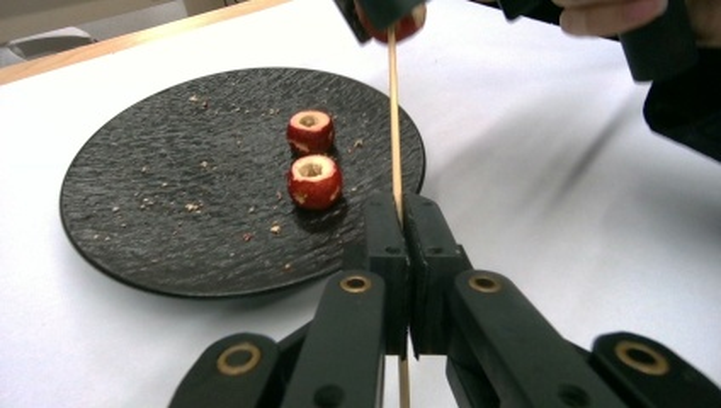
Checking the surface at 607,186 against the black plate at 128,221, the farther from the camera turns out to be the surface at 607,186.
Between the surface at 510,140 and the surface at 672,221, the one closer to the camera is the surface at 672,221.
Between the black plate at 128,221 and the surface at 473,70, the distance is 31.1 cm.
